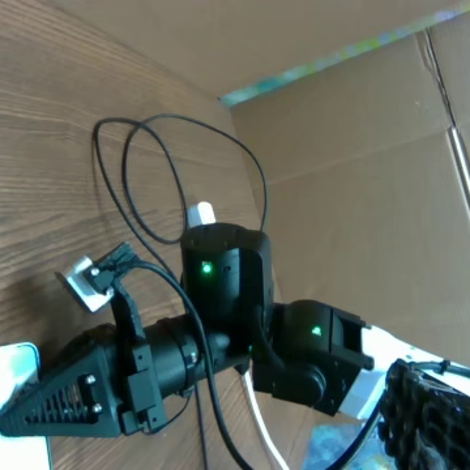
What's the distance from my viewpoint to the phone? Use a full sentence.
Looking through the camera, the phone is about 31.7 cm away.
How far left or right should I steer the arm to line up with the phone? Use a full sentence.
With respect to the gripper tips, the lateral displacement of the phone is 13.4 cm left.
